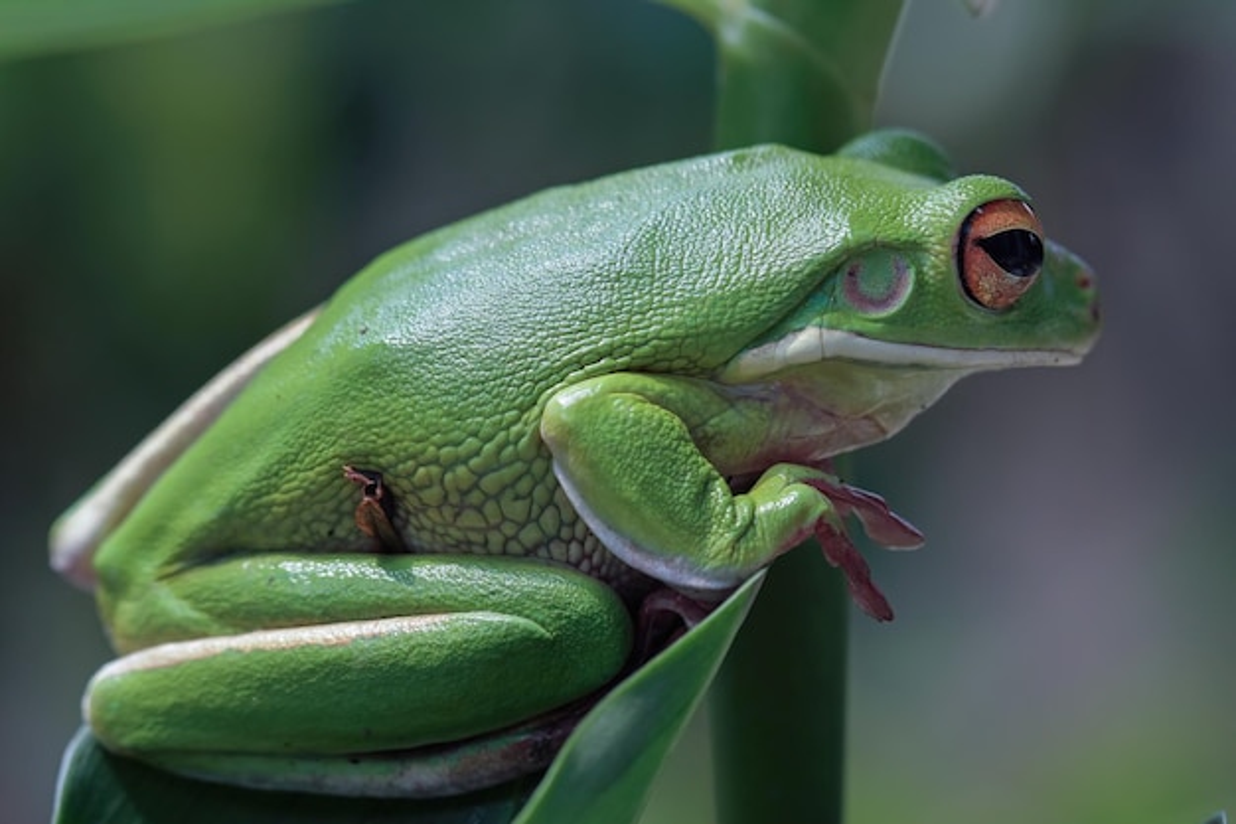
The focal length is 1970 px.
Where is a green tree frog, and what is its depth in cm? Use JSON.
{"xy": [541, 457], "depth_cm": 15.5}
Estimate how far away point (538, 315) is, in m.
0.155
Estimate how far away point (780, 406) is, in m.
0.158
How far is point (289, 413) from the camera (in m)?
0.160
